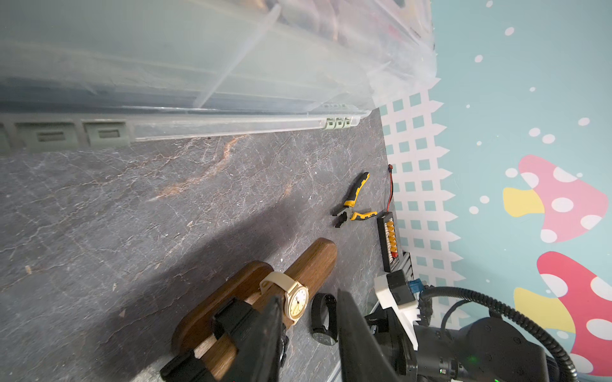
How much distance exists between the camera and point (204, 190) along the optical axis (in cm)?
25.3

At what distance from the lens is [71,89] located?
0.093 metres

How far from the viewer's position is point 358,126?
1.774ft

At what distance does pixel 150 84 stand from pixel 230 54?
4.3 centimetres

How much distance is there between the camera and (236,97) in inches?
5.56

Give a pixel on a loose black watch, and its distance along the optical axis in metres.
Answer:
[322, 317], 0.358 metres

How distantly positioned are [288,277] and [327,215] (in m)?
0.201

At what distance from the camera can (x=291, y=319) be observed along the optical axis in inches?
8.63

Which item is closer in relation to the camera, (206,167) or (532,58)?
(206,167)

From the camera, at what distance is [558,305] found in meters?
0.514

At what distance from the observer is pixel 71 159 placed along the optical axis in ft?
0.580

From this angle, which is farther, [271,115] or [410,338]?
[410,338]

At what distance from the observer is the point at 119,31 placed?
2.85 inches

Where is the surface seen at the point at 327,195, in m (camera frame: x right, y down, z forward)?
(0.038, 0.019, 0.425)

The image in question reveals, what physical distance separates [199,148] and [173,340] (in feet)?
0.626

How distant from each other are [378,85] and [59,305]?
1.057ft

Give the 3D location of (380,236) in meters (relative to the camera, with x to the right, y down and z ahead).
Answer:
(0.192, 0.127, 0.576)

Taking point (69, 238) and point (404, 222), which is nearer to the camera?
point (69, 238)
